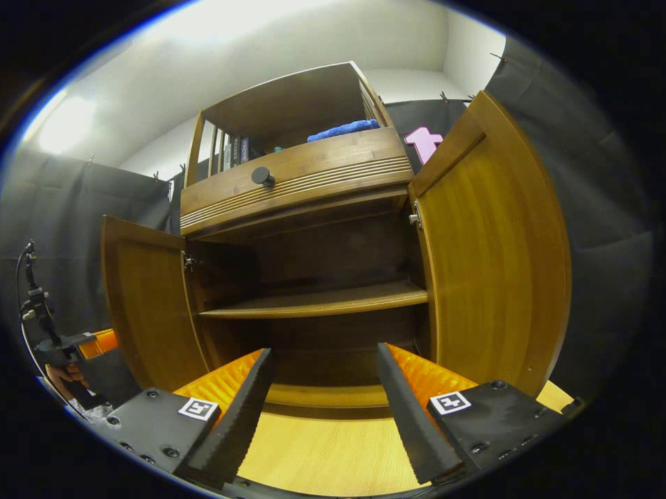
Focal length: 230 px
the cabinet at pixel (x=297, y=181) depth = 0.42 metres.
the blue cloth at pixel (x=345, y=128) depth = 0.44 metres.
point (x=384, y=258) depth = 0.75 metres.
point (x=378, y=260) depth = 0.75 metres.
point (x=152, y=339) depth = 0.32 metres.
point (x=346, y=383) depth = 0.57 metres.
